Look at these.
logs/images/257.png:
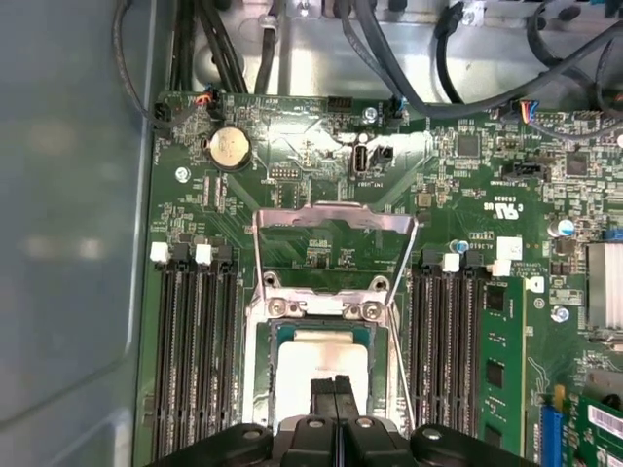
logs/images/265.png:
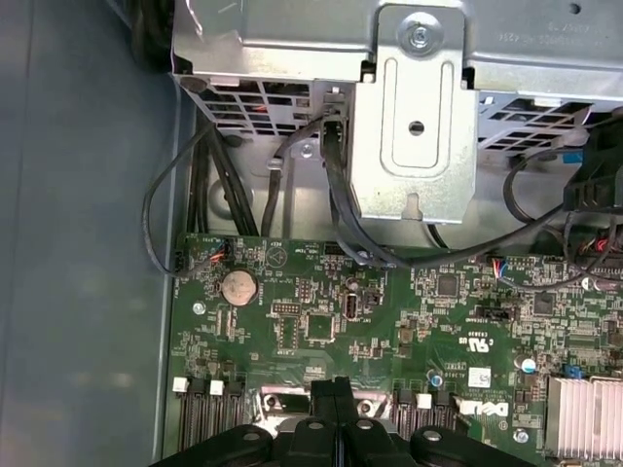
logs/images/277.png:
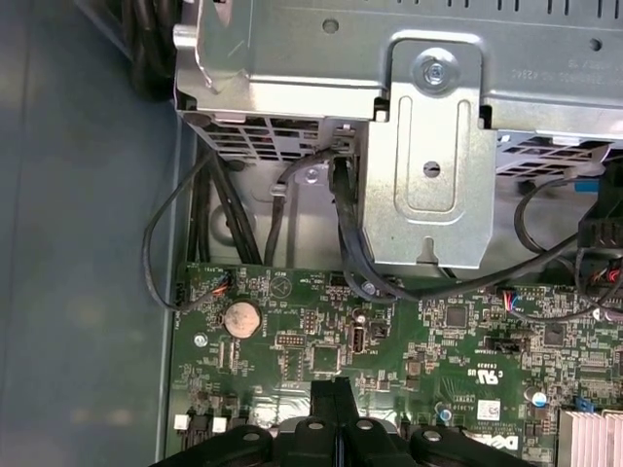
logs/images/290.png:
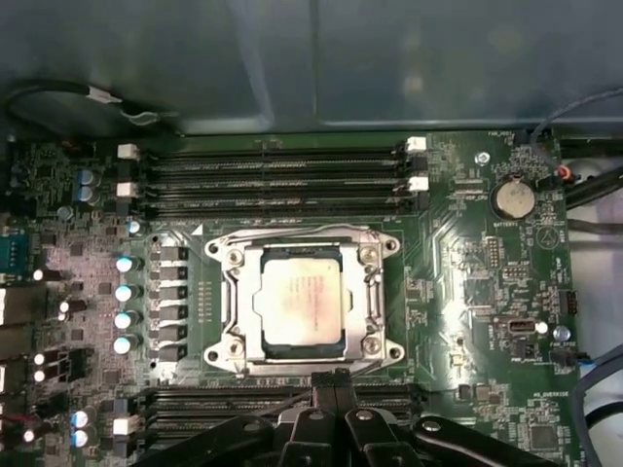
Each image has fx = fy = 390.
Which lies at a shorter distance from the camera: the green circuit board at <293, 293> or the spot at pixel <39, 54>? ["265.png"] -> The spot at pixel <39, 54>.
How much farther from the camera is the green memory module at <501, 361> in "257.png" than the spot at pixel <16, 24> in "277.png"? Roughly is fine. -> 73 millimeters.
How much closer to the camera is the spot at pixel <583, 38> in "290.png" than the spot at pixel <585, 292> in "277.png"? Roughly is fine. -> 80 millimeters.
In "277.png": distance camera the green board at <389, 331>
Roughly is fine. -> 222 millimeters.
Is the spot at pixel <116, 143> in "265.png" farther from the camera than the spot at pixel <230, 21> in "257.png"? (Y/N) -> N.
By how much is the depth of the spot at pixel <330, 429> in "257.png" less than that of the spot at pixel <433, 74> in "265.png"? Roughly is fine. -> 44 millimeters.
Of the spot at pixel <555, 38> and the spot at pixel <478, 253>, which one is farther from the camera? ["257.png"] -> The spot at pixel <555, 38>.
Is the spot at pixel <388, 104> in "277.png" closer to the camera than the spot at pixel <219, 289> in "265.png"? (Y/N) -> Y.
